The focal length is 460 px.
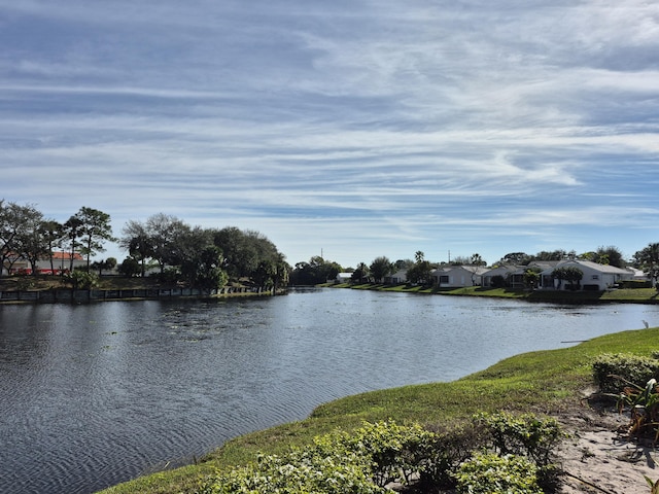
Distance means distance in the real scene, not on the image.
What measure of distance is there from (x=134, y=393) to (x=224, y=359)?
755 centimetres

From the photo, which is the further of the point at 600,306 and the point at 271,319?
the point at 600,306

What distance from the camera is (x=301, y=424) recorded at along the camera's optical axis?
1323cm

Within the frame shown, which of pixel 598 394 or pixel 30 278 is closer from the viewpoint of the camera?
pixel 598 394

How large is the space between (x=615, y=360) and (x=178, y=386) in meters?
16.8

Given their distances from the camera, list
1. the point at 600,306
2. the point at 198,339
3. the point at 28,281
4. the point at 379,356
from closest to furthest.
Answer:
the point at 379,356 < the point at 198,339 < the point at 600,306 < the point at 28,281

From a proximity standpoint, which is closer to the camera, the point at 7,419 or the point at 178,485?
the point at 178,485

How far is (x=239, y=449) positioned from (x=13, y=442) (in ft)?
25.5

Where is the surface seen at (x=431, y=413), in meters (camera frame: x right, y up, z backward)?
(2.61, -4.24, -11.84)

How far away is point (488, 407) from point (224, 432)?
8.05 metres

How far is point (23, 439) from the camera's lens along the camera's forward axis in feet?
46.4

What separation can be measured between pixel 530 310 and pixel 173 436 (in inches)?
2082

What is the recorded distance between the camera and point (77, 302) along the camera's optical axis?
71.1 metres

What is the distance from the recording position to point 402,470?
281 inches

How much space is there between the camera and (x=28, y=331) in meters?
37.2

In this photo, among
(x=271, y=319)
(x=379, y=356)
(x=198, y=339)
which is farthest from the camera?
(x=271, y=319)

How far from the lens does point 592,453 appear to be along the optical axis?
25.6 ft

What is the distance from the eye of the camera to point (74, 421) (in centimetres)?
1576

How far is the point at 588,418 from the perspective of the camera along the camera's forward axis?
9.78 meters

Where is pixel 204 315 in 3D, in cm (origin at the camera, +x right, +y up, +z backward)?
(-1428, -782, -5297)

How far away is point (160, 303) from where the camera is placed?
235 feet

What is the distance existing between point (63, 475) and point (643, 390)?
13547 mm

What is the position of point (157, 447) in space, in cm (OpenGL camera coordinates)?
(-504, -585, -1355)
